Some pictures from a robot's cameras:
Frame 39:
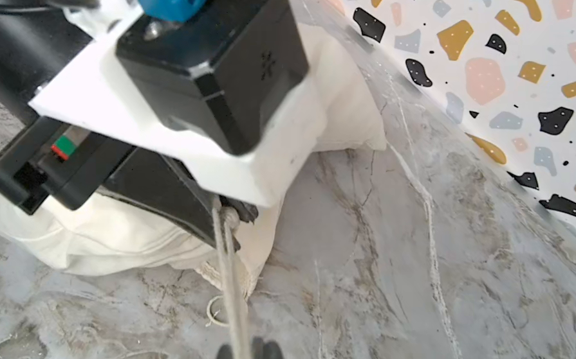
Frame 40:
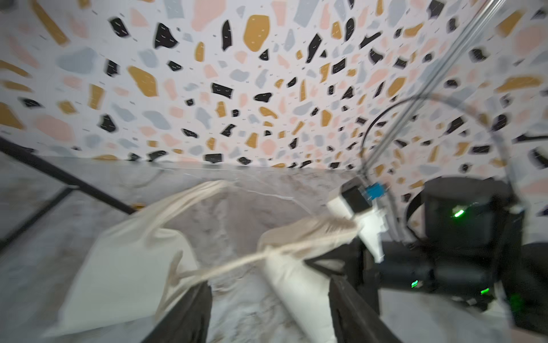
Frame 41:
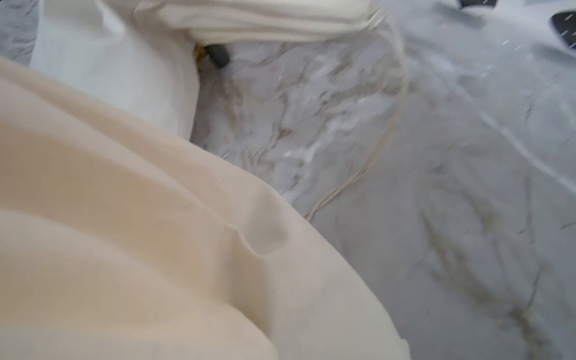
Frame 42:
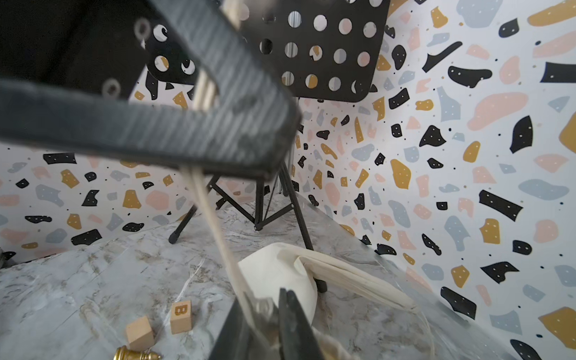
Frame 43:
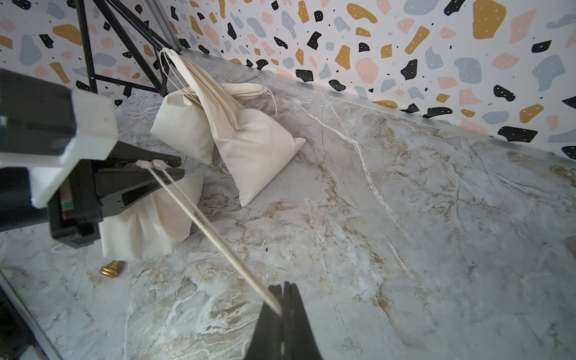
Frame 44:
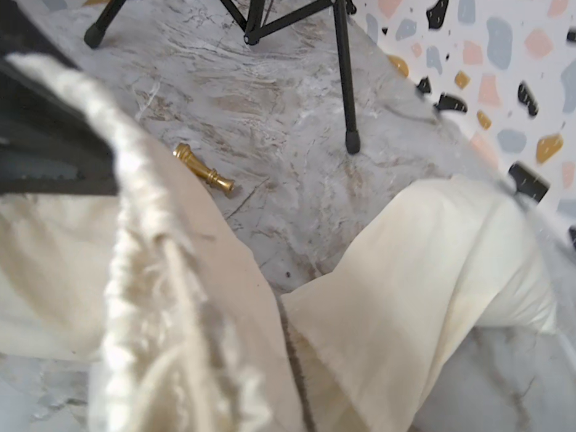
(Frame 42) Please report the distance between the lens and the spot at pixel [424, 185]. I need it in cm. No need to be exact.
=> Approximately 49 cm.
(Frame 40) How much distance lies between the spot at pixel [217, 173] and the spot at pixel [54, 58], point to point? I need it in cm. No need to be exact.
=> Approximately 35 cm.
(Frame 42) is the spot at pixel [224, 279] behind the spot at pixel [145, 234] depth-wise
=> No.
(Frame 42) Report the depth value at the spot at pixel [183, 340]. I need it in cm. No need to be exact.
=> Approximately 36 cm.
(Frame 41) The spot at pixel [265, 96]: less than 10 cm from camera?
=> No.
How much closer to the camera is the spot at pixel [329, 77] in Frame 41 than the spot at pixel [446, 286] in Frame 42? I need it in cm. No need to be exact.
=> 18 cm.
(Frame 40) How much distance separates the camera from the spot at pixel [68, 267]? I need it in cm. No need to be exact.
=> Approximately 30 cm.
